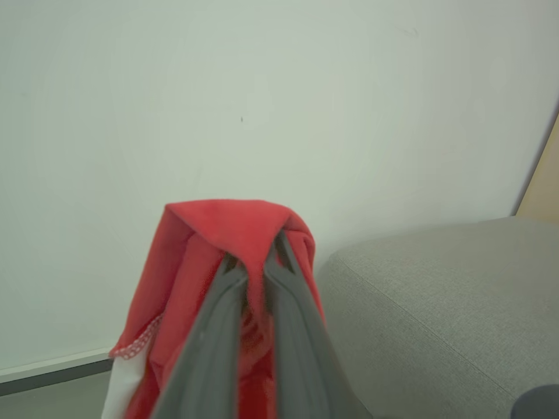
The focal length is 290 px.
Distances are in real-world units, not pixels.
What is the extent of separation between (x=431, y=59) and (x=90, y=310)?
1023 millimetres

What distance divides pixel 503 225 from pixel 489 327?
638 mm

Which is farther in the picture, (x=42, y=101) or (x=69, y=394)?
(x=69, y=394)

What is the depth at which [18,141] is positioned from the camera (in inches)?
16.14

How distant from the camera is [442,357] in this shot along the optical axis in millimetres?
440

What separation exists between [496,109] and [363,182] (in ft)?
1.882

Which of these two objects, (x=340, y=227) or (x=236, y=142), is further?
(x=340, y=227)

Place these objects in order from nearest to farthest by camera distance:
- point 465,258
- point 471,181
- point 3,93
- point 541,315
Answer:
point 3,93 → point 541,315 → point 465,258 → point 471,181

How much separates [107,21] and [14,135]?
23.3 centimetres

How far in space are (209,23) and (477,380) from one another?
71.0 cm

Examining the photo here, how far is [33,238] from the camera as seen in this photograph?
0.461 metres

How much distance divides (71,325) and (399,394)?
0.656 m

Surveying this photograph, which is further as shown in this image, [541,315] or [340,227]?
[340,227]

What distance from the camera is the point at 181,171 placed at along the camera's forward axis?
556 mm

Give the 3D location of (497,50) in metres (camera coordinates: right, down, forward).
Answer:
(0.642, -0.468, 0.863)

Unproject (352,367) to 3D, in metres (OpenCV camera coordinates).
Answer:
(0.147, 0.317, 0.557)

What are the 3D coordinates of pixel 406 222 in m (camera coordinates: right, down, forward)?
(0.425, 0.044, 0.972)

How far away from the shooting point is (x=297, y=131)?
0.653m

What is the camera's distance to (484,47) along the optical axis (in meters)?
0.833

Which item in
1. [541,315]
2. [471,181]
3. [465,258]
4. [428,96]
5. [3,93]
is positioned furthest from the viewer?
[471,181]

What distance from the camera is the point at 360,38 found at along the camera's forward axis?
2.111 ft

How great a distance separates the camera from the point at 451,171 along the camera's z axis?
989 mm

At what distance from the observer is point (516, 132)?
1093 mm
